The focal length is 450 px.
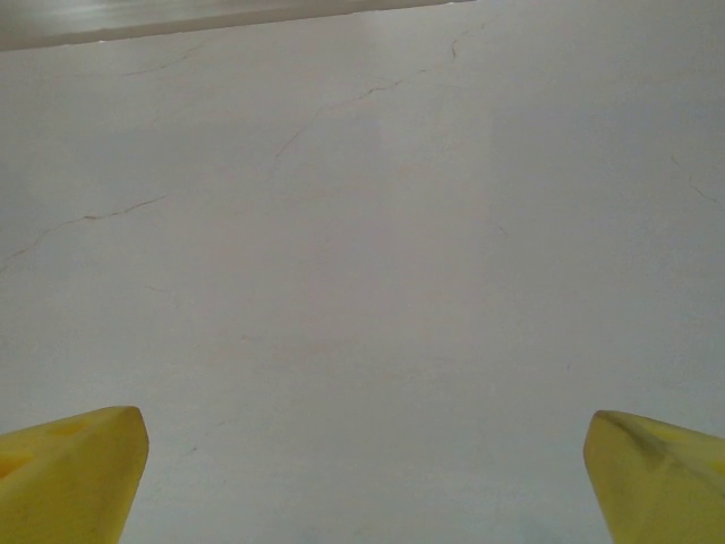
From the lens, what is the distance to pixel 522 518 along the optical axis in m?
0.133

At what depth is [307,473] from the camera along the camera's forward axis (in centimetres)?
15.1

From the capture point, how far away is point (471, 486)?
0.140 metres

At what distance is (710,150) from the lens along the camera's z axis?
0.212 meters

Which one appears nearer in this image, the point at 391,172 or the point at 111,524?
the point at 111,524

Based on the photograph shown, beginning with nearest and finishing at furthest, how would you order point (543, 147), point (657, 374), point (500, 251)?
point (657, 374) → point (500, 251) → point (543, 147)

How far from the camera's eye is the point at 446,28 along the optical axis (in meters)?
0.325

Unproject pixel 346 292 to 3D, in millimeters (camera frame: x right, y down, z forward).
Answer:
(-6, 9, 194)

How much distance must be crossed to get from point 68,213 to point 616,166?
30.1 centimetres

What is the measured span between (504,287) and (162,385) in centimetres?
14.5

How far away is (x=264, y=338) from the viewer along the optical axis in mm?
186

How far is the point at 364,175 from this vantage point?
0.239m

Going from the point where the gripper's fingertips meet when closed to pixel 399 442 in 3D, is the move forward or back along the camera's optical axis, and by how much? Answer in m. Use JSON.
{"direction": "forward", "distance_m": 0.058}

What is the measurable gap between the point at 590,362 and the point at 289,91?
9.93 inches

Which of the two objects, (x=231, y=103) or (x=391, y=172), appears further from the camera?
(x=231, y=103)

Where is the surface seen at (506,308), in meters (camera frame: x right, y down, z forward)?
(0.058, 0.015, 0.177)

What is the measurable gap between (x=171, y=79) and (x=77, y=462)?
0.341 m

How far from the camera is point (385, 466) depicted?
0.148 metres

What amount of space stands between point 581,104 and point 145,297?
253 mm

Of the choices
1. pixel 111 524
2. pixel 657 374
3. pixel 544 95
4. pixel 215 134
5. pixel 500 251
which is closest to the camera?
pixel 111 524

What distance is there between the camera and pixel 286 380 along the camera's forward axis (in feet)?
0.568

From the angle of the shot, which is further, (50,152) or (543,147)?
(50,152)

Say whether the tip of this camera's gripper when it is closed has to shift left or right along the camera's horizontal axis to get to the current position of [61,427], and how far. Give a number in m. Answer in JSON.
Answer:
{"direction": "left", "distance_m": 0.056}

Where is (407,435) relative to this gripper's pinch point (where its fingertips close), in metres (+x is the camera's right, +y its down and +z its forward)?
(0.015, 0.023, 0.059)

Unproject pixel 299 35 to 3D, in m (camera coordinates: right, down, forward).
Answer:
(-0.049, -0.191, 0.357)

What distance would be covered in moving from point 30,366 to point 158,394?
0.227 feet

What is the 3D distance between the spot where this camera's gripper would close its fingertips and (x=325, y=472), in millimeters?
67
